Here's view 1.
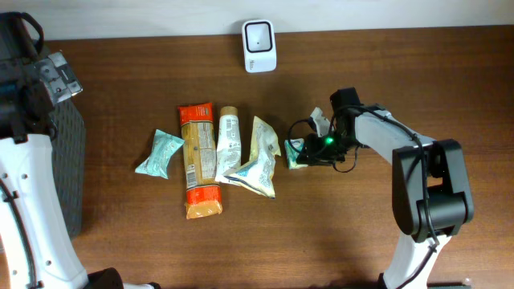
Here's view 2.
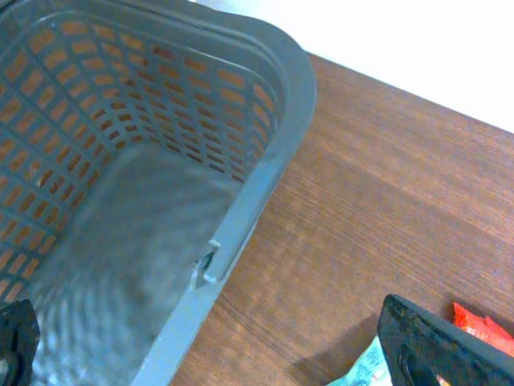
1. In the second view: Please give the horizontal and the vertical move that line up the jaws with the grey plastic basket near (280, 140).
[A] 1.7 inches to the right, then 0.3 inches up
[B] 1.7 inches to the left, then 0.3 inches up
A
